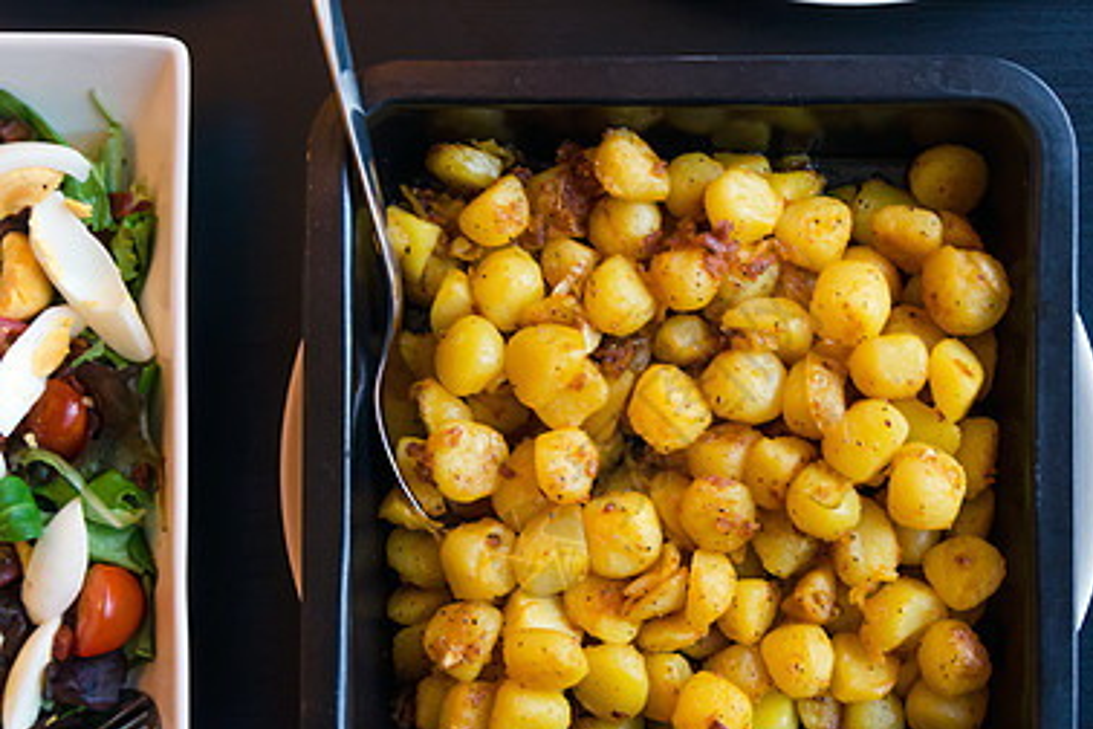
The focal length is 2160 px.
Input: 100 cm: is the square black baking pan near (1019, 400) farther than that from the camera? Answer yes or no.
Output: No
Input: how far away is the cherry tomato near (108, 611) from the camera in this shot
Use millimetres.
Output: I'd estimate 672 mm.
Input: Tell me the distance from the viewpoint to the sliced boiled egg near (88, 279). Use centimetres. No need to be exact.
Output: Approximately 68 cm.
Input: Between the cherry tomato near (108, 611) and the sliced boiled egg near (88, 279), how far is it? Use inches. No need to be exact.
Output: Estimated: 4 in.
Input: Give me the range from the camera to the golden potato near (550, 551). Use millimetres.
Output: I'd estimate 654 mm.
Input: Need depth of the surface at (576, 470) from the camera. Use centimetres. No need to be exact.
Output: The depth is 65 cm.
